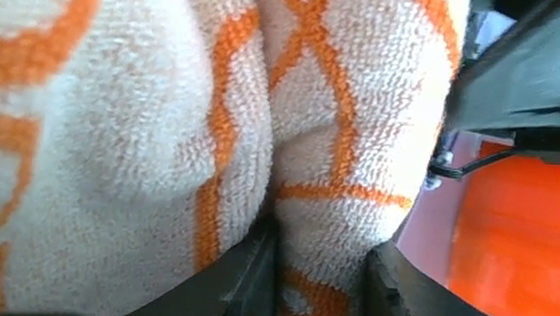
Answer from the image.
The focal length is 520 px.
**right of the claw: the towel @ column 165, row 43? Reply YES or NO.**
NO

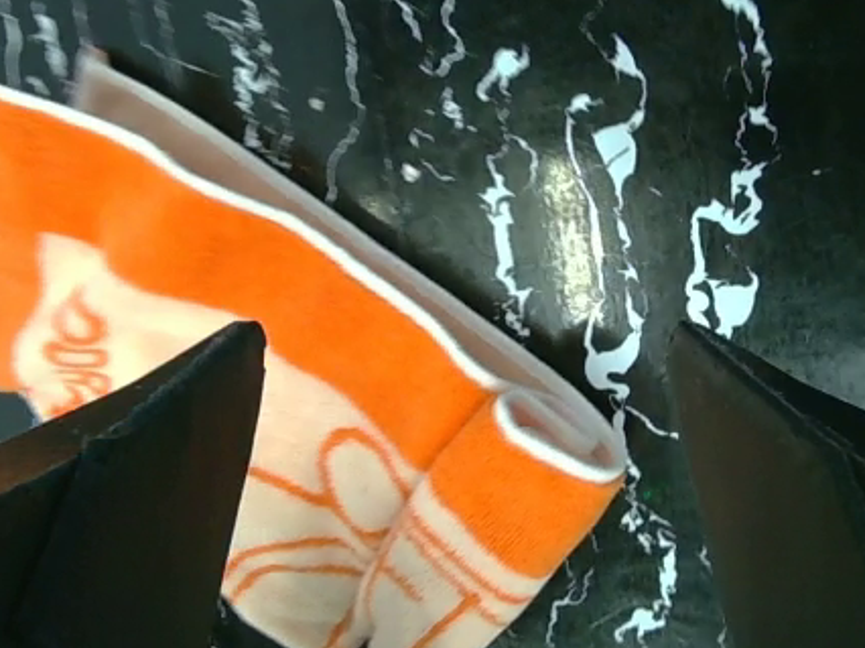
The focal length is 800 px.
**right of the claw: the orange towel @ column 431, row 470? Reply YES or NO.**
NO

